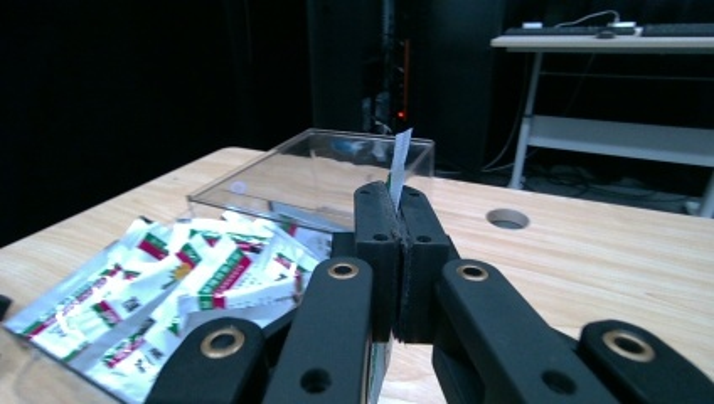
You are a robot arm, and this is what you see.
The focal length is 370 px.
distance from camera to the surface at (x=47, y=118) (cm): 86.3
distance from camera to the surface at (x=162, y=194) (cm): 55.9
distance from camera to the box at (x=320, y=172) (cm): 46.0
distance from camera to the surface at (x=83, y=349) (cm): 18.8
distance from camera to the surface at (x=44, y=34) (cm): 84.0
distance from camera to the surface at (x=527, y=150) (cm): 202.9
